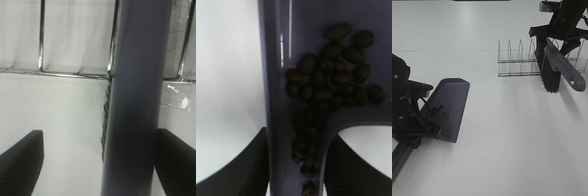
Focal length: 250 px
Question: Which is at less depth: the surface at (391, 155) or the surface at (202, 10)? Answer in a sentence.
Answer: When the surface at (391, 155) and the surface at (202, 10) are compared by distance to the camera, the closer is the surface at (202, 10).

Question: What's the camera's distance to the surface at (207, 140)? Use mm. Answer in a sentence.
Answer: The surface at (207, 140) lies at roughly 160 millimeters from the camera.

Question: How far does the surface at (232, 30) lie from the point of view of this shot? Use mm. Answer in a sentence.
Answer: The distance between the lens and the surface at (232, 30) is 132 millimeters.

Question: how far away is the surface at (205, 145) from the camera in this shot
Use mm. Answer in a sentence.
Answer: Measured from the camera, the surface at (205, 145) is 161 millimeters away.

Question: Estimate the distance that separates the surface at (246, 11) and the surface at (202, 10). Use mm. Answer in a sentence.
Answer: The Euclidean distance from the surface at (246, 11) to the surface at (202, 10) measures 23 millimeters.

